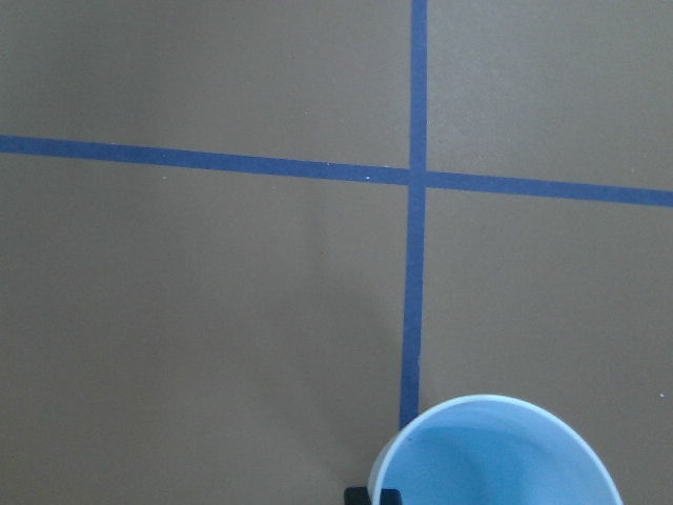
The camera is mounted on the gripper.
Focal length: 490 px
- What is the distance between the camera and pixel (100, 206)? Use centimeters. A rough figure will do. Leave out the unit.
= 26
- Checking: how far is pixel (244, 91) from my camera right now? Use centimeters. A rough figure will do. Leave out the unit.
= 28
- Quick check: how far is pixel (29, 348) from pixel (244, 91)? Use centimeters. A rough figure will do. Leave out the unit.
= 18
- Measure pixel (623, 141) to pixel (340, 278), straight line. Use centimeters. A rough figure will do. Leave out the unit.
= 19
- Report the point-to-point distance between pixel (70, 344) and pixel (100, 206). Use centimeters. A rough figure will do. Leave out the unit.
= 7
